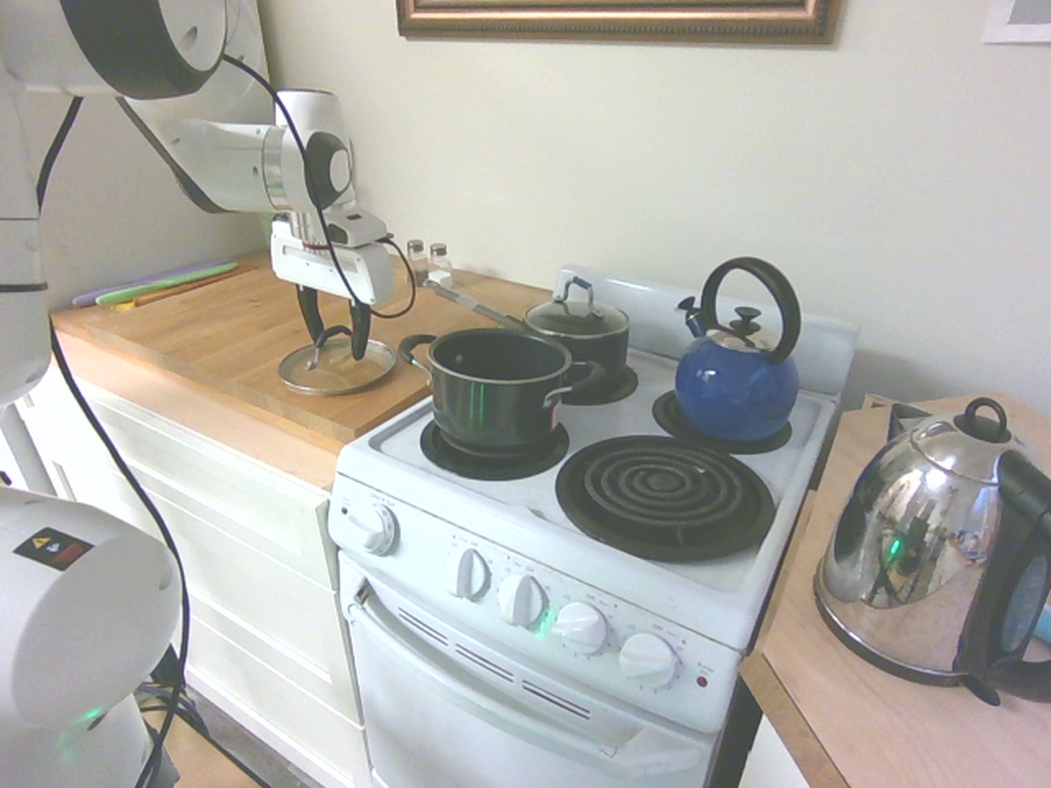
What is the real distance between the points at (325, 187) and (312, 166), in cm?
2.8
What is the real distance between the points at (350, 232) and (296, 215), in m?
0.077
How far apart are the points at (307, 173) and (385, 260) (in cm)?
16.5
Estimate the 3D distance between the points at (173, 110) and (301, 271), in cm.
36.1
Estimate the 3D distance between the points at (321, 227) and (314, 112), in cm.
13.5
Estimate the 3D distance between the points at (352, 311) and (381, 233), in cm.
11.7
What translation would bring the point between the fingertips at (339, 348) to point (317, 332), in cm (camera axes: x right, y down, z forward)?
-3.4, -2.5, 0.8
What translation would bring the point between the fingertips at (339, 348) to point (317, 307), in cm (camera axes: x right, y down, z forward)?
-3.0, -6.0, -0.5
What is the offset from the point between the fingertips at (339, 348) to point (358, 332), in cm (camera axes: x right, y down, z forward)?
4.3, -1.9, -5.4
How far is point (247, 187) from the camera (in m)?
0.711
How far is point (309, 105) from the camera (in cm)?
74.8
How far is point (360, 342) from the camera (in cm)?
91.1
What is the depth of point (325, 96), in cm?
76.7
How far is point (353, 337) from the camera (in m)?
0.908
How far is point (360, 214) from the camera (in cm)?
84.7
